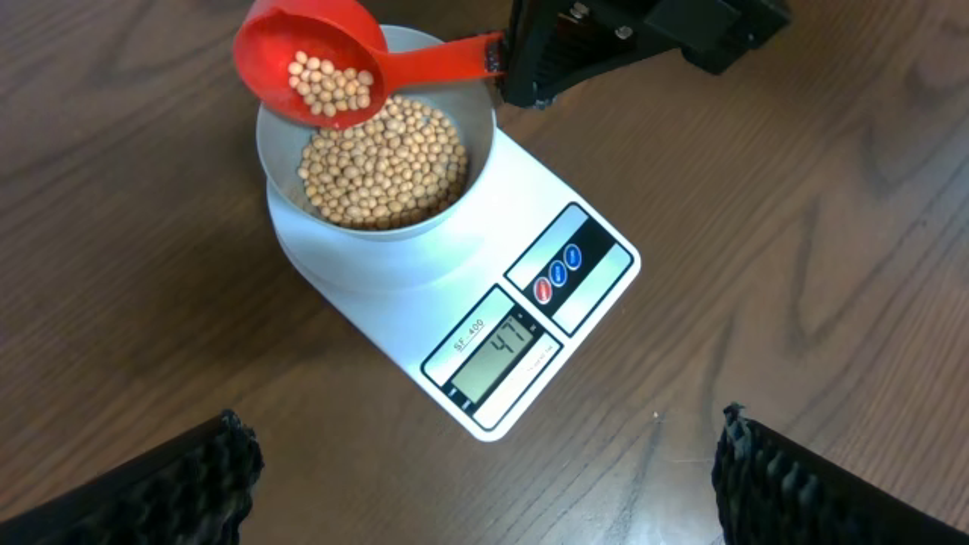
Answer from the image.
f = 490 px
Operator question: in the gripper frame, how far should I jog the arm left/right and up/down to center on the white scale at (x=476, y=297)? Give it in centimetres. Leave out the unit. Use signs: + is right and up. (-0.7, -6.9)
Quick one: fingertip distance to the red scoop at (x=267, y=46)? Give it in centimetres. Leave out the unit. 21.6
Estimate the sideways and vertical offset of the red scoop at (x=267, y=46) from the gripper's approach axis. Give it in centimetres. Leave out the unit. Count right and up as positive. (-10.2, 6.7)
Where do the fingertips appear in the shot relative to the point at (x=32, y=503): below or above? above
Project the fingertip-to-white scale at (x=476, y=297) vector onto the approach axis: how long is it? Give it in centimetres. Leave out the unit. 18.4
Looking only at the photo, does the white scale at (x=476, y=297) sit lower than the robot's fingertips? no
